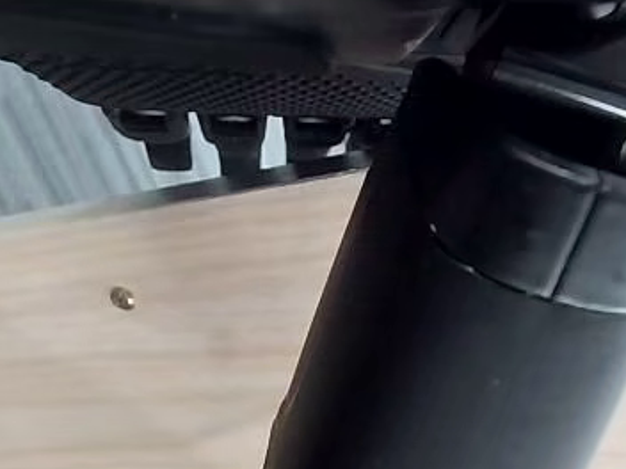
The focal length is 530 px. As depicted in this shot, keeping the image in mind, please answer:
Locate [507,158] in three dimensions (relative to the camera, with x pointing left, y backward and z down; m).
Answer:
(-0.018, -0.050, -0.007)

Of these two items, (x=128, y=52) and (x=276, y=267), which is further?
(x=276, y=267)

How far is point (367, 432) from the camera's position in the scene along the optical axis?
0.057 metres

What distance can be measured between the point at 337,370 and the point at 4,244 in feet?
0.741

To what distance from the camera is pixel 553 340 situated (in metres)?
0.050

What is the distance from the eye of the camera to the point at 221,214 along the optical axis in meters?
0.210

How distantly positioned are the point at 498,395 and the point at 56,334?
0.244 metres

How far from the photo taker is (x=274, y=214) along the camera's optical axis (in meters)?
0.203

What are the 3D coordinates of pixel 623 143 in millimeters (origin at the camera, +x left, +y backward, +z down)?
(-30, -52, -9)

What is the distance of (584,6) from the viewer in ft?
0.177

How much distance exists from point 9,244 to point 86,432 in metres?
0.103

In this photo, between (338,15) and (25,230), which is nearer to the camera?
(338,15)

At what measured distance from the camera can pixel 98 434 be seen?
266mm

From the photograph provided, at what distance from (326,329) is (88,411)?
24.0cm

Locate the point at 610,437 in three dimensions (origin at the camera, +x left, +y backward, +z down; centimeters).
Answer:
(-12.2, -21.1, 8.4)

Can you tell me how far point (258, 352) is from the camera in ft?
0.740

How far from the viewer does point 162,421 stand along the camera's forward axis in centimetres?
25.3

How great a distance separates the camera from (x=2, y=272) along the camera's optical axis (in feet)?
0.798

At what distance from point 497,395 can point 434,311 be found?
0.010 meters

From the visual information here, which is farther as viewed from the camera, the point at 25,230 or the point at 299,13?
the point at 25,230

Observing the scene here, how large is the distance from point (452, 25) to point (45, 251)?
22.5 cm
